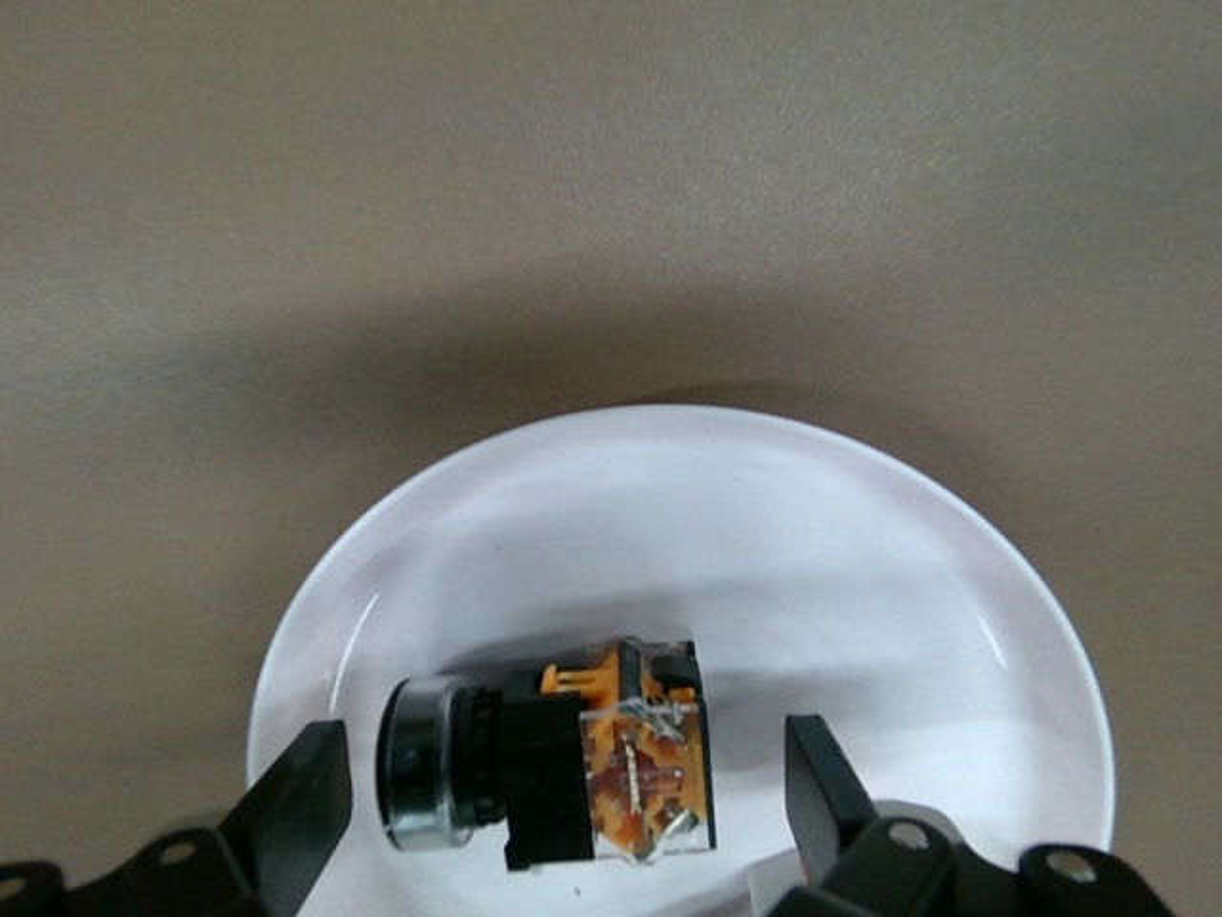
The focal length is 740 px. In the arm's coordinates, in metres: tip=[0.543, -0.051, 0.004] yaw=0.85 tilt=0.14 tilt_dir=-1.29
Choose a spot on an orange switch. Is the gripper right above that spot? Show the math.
Orange switch: at (554, 755)
Where the gripper would land: (566, 730)
Offset right in the image ≈ 0.000 m
Offset up in the image ≈ 0.005 m (measured parallel to the ground, though from here the point appears below the landing spot)
Image right, in the arm's axes = (cos(yaw), sin(yaw)) = (cos(0.85), sin(0.85)) = (0.660, 0.751)
Image up, in the arm's axes = (-sin(yaw), cos(yaw)) = (-0.751, 0.660)
Move = offset right × image right + offset up × image up = 0.000 × (0.660, 0.751) + 0.005 × (-0.751, 0.660) = (-0.004, 0.003) m
New position = tip + move = (0.543, -0.051) + (-0.004, 0.003) = (0.539, -0.048) m
Length of the move = √((-0.004)² + 0.003²) = 0.005 m
Lined up (within 0.02 m)? 0.005 < 0.02, so yes
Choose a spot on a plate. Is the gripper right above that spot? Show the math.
Plate: at (802, 554)
Where the gripper would land: (566, 730)
Offset right in the image ≈ 0.051 m
Offset up in the image ≈ 0.038 m
Image right, in the arm's axes = (cos(yaw), sin(yaw)) = (cos(0.85), sin(0.85)) = (0.660, 0.751)
Image up, in the arm's axes = (-sin(yaw), cos(yaw)) = (-0.751, 0.660)
Move = offset right × image right + offset up × image up = 0.051 × (0.660, 0.751) + 0.038 × (-0.751, 0.660) = (0.005, 0.063) m
New position = tip + move = (0.543, -0.051) + (0.005, 0.063) = (0.548, 0.012) m
Length of the move = √(0.005² + 0.063²) = 0.063 m
Lined up (within 0.02 m)? 0.063 ≥ 0.02, so no
